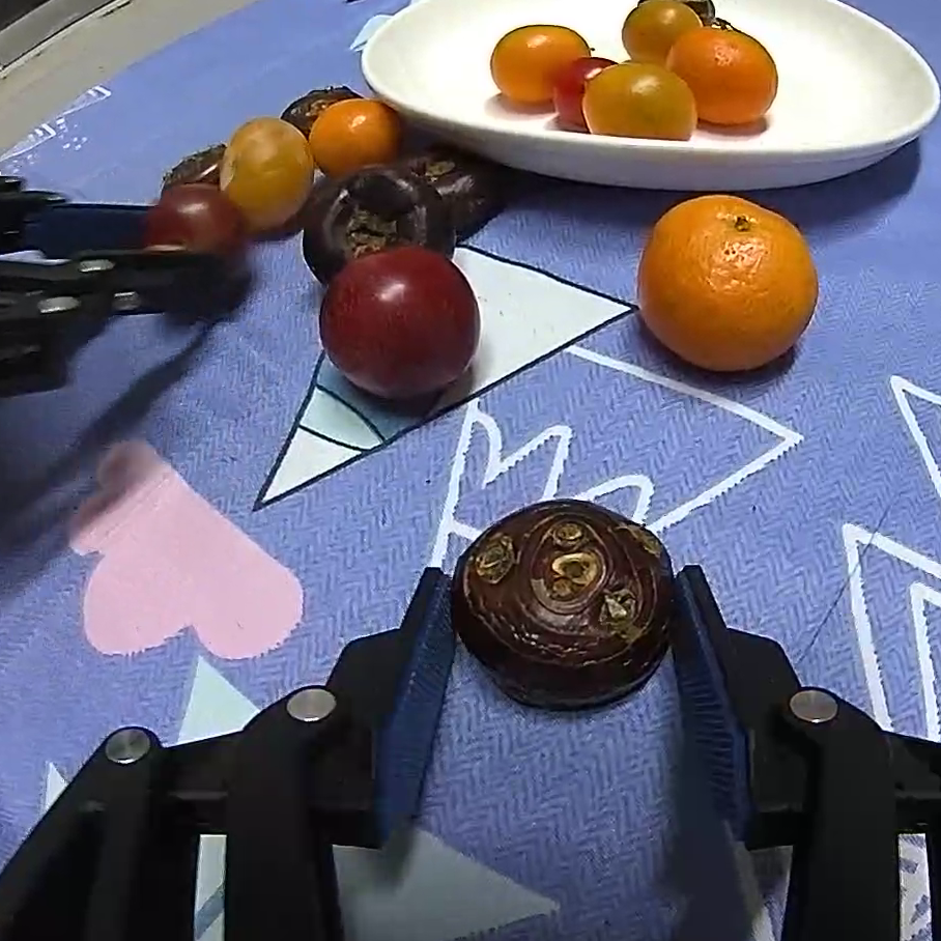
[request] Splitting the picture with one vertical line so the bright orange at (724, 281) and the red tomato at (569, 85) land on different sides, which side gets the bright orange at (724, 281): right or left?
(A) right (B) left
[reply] A
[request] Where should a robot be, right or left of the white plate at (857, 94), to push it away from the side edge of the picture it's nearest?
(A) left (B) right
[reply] B
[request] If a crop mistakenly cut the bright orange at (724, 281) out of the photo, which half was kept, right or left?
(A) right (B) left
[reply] B
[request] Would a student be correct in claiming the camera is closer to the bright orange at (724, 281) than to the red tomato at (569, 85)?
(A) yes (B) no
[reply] A
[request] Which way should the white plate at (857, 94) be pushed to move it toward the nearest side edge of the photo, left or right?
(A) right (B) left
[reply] A
